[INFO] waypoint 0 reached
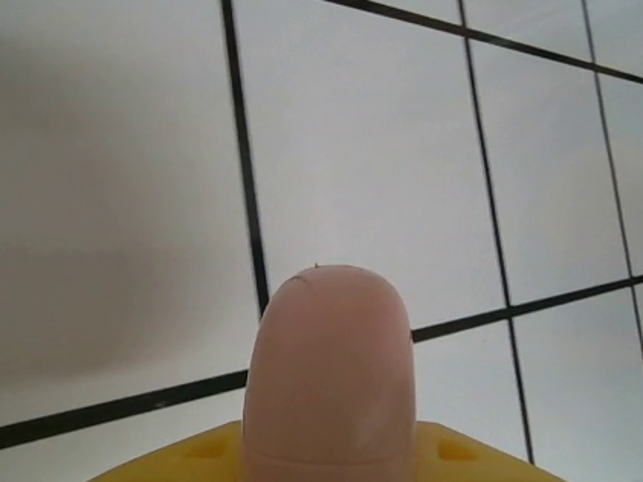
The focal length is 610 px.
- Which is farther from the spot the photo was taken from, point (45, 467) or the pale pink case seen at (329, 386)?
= point (45, 467)
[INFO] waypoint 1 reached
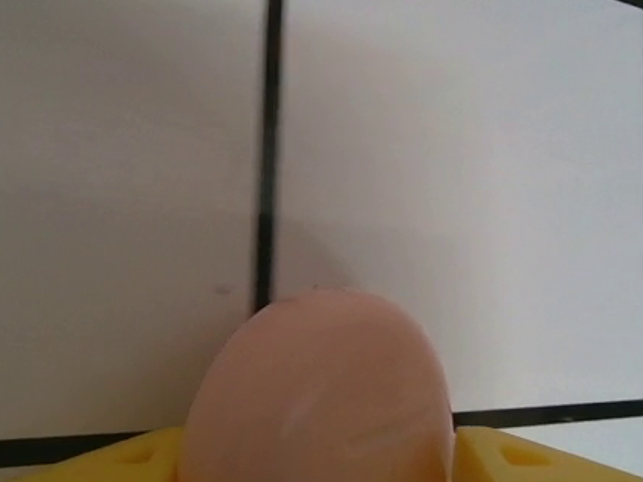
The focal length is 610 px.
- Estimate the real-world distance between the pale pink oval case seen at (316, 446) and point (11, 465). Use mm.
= 47
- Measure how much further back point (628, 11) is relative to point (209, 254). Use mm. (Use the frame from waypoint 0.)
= 178
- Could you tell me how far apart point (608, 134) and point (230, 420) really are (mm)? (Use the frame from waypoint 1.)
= 114
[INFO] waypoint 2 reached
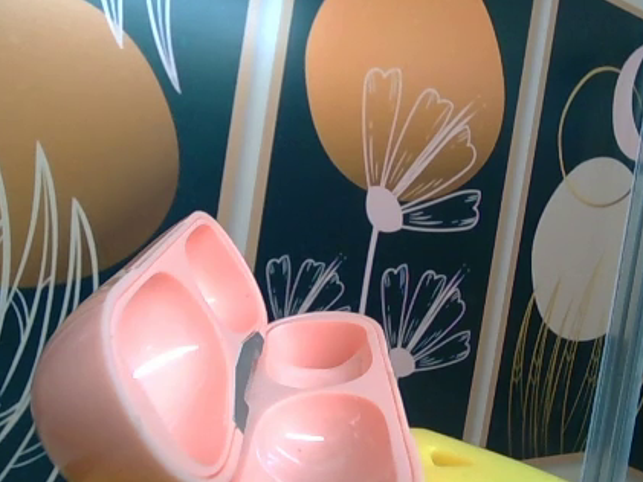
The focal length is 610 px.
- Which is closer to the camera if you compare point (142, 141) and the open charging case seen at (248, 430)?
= open charging case seen at (248, 430)
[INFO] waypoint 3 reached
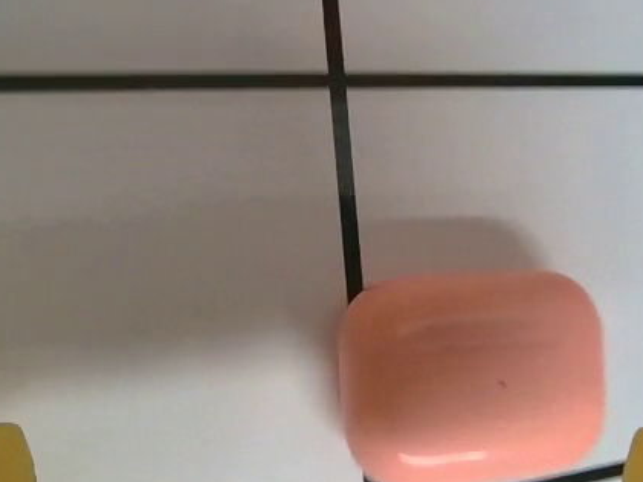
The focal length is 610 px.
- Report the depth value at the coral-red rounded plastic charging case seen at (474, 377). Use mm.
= 122
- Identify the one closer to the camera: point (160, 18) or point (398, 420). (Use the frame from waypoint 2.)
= point (398, 420)
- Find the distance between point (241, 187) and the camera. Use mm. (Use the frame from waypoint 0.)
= 144
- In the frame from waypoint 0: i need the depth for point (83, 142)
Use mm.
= 121
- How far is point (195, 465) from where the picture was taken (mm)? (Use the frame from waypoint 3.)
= 126
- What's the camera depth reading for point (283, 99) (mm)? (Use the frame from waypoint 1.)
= 108
